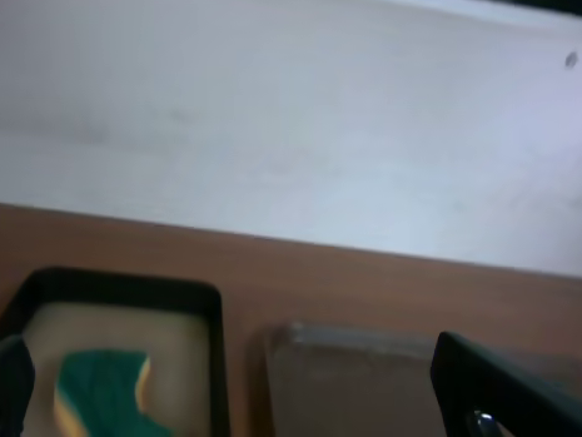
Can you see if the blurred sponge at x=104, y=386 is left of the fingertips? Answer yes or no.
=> yes
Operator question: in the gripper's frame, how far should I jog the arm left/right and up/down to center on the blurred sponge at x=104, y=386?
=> left 94 mm / down 169 mm
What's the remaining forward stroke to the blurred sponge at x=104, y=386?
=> about 136 mm
